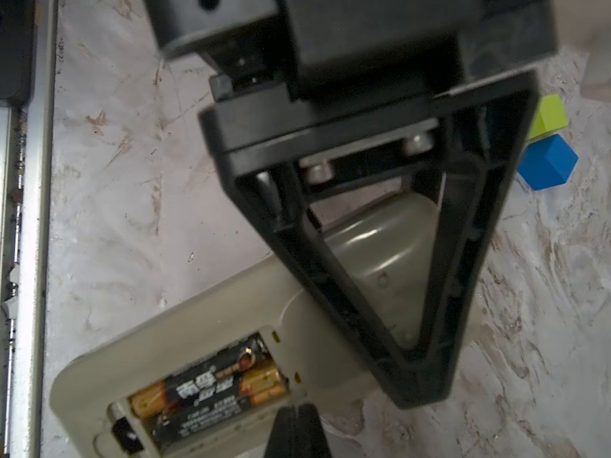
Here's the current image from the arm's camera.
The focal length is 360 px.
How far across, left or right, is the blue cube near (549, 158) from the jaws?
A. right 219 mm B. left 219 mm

A. right 219 mm

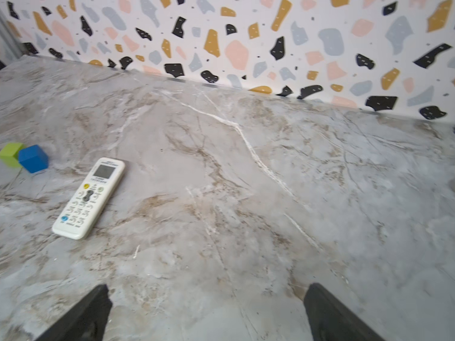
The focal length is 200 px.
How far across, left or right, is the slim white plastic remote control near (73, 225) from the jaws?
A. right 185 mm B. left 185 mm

B. left 185 mm

